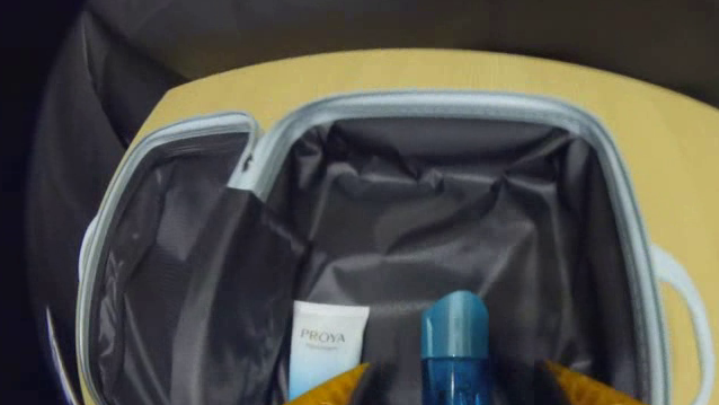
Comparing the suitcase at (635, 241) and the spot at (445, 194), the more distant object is the spot at (445, 194).
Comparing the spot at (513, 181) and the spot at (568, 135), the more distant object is the spot at (513, 181).
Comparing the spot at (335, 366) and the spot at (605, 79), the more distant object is the spot at (605, 79).
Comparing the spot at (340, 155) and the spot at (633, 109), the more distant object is the spot at (633, 109).
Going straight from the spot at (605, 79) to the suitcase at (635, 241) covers 353 mm.
